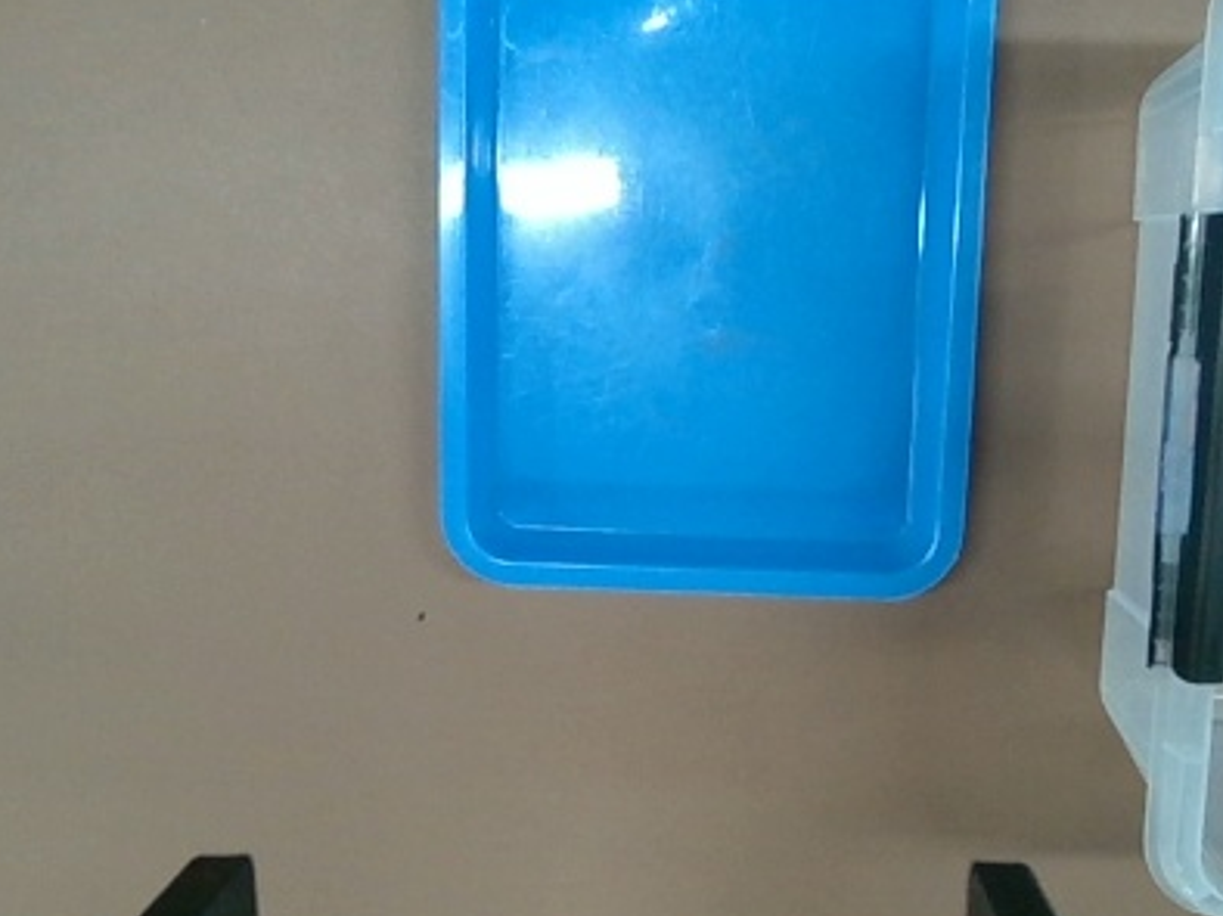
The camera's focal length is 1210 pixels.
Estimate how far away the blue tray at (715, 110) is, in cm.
59.5
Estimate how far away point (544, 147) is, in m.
0.608
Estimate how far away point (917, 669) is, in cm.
64.5
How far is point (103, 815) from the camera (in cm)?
67.5
